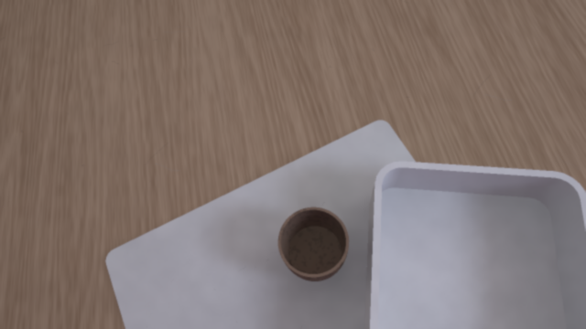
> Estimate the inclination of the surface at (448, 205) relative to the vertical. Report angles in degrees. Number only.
90
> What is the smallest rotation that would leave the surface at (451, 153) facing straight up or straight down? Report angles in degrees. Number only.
0
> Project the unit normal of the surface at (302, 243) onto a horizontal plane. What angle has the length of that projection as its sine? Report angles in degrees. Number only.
0
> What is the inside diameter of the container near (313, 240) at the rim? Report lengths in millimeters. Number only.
52
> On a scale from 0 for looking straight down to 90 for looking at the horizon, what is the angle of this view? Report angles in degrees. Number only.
24
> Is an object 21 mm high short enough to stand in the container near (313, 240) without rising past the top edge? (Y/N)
Y
